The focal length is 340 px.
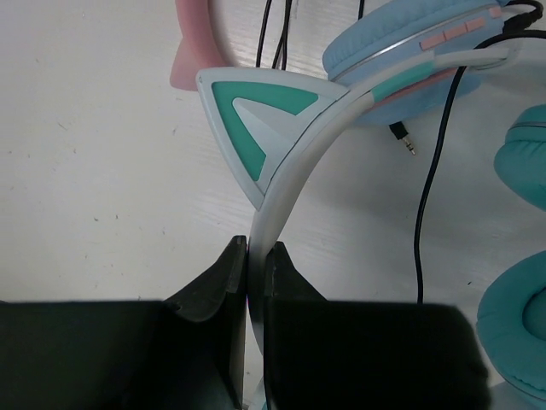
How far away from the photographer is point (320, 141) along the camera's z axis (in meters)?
0.115

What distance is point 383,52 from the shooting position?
158 millimetres

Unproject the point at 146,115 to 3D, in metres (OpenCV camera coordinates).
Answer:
(-0.107, -0.078, 0.280)

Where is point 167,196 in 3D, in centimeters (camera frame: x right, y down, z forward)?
(-9.5, -1.1, 30.1)

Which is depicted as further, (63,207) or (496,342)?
(63,207)

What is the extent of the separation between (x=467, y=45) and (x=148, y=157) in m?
0.246

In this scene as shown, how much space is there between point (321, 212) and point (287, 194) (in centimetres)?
15.3

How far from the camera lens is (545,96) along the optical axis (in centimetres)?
20.8

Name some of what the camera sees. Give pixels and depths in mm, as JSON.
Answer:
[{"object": "teal cat ear", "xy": [252, 120], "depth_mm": 115}]

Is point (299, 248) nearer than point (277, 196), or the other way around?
point (277, 196)

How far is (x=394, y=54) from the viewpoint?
156 millimetres

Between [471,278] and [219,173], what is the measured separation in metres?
0.215

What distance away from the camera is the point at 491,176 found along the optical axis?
0.230 metres

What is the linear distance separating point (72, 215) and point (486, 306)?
14.05 inches

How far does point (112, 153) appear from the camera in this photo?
0.988 feet

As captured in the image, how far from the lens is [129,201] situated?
31.3cm

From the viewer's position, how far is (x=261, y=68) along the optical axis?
0.113 metres

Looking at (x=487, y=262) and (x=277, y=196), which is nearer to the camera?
(x=277, y=196)
